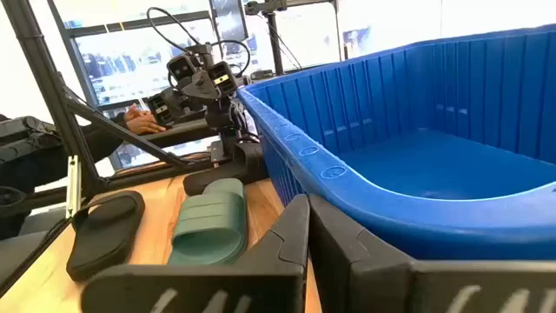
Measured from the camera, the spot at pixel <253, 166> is twenty-five inches away.
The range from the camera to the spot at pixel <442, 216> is three inches.
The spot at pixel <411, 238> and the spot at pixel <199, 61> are twenty-four inches apart.
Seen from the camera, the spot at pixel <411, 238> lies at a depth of three inches.
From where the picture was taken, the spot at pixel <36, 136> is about twenty-seven inches away.
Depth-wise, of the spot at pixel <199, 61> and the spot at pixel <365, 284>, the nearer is the spot at pixel <365, 284>.
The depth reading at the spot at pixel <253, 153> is twenty-five inches.
